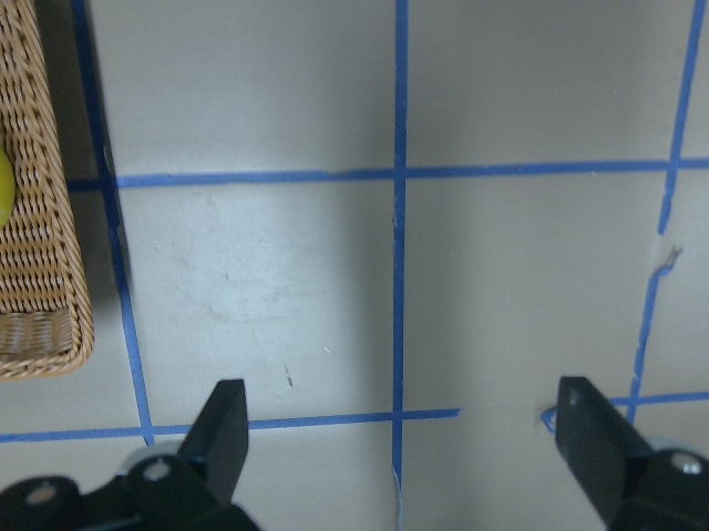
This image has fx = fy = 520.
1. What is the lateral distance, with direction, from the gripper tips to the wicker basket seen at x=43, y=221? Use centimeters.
left 26.2
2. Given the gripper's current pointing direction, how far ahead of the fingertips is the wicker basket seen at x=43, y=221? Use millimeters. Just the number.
241
